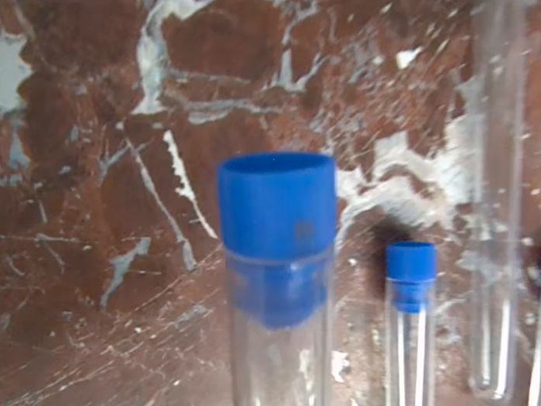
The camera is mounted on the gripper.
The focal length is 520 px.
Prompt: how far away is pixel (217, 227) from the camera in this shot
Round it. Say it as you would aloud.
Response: six inches

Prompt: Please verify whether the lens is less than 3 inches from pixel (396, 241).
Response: no

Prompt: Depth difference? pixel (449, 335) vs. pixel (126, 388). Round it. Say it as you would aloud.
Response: one inch

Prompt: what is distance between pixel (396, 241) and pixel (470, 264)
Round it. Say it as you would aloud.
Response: one inch

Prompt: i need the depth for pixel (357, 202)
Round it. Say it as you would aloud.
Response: seven inches

